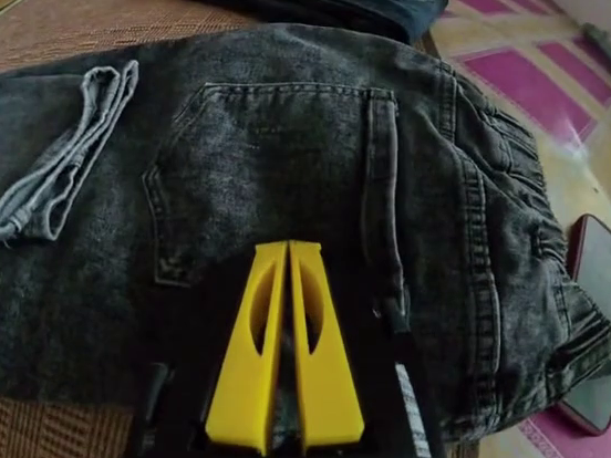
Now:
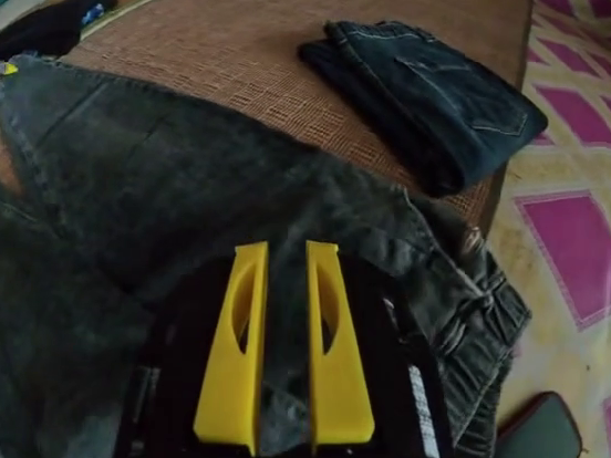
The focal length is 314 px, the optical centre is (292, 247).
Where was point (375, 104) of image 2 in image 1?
[280, 1]
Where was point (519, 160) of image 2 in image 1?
[439, 31]
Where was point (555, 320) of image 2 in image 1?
[548, 150]
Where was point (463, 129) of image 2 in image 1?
out of view
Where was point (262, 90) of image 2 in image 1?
[147, 28]
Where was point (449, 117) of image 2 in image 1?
out of view
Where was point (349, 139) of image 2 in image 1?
hidden
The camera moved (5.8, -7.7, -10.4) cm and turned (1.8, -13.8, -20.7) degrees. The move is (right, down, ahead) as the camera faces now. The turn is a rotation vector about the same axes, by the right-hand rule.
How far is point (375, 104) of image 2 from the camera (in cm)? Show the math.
Match in image 1: (280, 1)
Lens distortion: too large to triangulate
Depth ≈ 45.7 cm
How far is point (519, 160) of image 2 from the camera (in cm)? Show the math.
Match in image 1: (439, 31)
Lens distortion: too large to triangulate
Depth ≈ 45.3 cm
